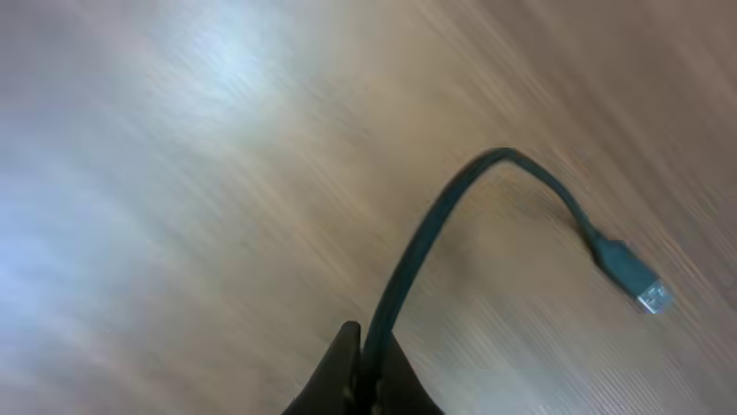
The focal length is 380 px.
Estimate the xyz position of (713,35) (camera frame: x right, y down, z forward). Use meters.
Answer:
(0.160, -0.081, 0.173)

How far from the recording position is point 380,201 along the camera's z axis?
0.156 meters

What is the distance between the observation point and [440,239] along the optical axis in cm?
16.2

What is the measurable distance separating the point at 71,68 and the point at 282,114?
7.6 centimetres

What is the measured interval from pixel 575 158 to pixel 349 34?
11.3cm

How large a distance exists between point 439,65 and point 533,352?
0.452ft

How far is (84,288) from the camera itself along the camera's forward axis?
0.141m

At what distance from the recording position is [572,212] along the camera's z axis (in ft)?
0.561

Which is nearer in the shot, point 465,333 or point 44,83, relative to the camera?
point 44,83

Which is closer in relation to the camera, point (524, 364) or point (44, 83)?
point (44, 83)

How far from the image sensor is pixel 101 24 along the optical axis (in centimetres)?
13.3

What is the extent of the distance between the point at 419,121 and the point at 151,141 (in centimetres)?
10.5

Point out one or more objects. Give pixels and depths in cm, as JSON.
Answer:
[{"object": "small silver-tipped plug", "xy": [639, 283], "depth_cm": 17.8}]

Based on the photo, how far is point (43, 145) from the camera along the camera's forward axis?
0.134m

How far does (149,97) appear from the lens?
0.138m

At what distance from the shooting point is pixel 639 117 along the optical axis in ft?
0.562

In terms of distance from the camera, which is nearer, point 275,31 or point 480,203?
point 275,31

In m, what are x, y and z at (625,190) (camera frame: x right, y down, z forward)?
(0.121, -0.008, 0.174)
